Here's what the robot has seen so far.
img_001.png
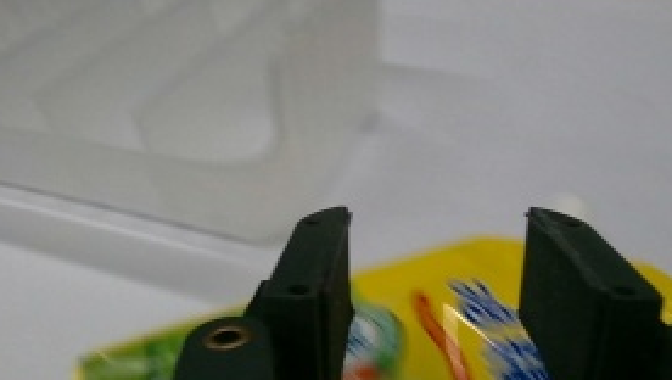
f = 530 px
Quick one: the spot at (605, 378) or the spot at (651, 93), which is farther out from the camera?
the spot at (651, 93)
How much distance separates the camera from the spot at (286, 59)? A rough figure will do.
19 cm
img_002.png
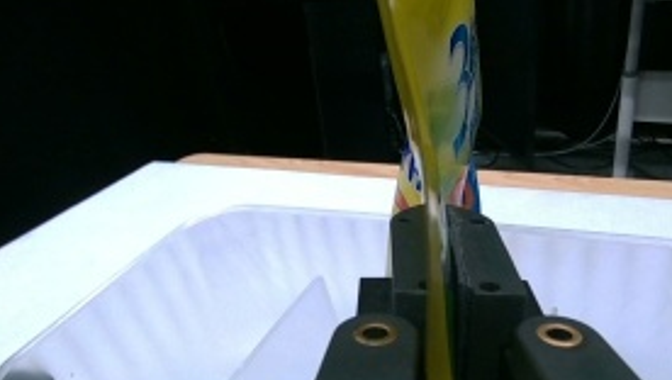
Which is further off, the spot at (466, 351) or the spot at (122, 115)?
the spot at (122, 115)
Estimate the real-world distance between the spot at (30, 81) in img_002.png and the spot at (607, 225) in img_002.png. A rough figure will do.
116 cm
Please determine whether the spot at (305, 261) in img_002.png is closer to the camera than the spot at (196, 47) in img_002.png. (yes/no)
yes
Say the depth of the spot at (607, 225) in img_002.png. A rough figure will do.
34 cm
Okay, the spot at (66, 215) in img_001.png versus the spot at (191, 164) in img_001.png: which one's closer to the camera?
the spot at (191, 164) in img_001.png
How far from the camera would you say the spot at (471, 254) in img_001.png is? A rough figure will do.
19 cm
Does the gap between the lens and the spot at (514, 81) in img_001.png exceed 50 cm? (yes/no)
no
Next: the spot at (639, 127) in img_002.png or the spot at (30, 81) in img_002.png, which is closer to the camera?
the spot at (30, 81) in img_002.png
